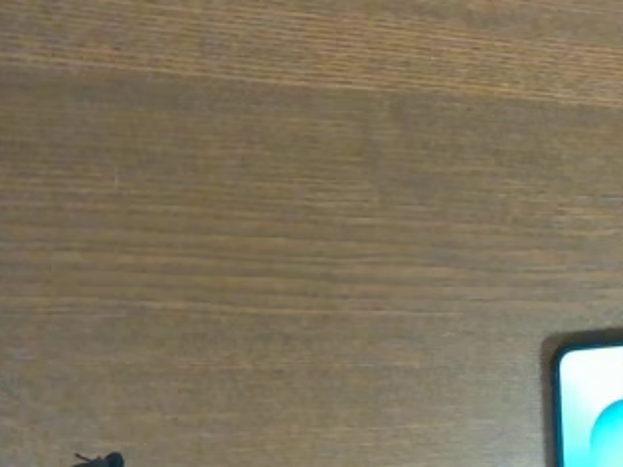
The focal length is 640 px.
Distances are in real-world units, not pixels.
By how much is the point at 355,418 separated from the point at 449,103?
156mm

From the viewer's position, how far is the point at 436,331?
301 millimetres

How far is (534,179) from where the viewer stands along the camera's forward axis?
30.7 centimetres

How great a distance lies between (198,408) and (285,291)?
0.064 metres

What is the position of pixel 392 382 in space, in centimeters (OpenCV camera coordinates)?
(3.8, 7.1, 29.9)

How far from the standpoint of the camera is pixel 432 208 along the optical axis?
0.304m

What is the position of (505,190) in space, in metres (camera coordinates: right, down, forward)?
(0.095, -0.021, 0.306)

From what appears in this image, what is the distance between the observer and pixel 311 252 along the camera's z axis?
30.1 cm

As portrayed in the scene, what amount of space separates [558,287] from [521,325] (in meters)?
0.027

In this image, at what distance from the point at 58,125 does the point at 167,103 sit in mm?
45

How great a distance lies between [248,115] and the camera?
303mm

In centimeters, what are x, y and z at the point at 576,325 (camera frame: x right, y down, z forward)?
(13.3, 4.6, 30.4)

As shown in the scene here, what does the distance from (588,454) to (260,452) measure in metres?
0.159

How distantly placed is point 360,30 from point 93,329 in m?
0.179

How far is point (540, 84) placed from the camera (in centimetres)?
31.0

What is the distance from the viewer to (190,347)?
29.6 cm

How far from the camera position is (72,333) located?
0.967 ft

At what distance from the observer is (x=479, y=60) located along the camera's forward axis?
1.014ft
